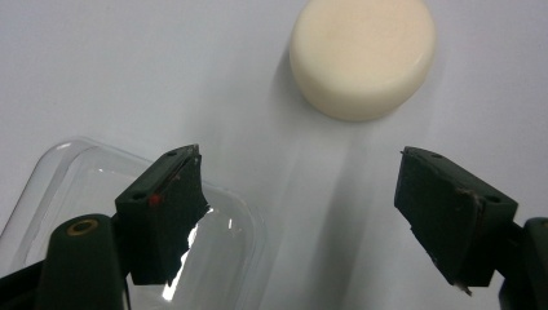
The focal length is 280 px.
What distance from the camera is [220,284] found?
146 millimetres

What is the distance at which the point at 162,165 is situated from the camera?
0.08 metres

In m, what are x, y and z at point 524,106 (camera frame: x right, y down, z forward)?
(0.127, -0.025, 0.141)

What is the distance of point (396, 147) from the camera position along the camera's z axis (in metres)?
0.15

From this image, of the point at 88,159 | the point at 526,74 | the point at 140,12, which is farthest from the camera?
the point at 140,12

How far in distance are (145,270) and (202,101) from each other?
12.1 centimetres

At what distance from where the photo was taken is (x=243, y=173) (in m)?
0.16

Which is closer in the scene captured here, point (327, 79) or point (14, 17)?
point (327, 79)

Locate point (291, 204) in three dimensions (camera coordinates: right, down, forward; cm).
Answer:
(0.9, 2.6, 15.0)

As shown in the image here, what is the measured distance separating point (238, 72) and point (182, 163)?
10.3 centimetres

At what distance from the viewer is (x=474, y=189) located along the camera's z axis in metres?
0.07

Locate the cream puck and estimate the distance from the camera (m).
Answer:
[362, 54], 0.122 m

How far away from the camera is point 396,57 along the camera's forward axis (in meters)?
0.12

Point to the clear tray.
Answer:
[84,175]

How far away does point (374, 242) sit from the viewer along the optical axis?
139mm

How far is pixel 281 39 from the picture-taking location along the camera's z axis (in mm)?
174

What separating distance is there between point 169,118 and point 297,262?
11.4 centimetres

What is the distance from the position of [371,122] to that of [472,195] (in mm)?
90

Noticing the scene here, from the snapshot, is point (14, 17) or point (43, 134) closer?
point (43, 134)
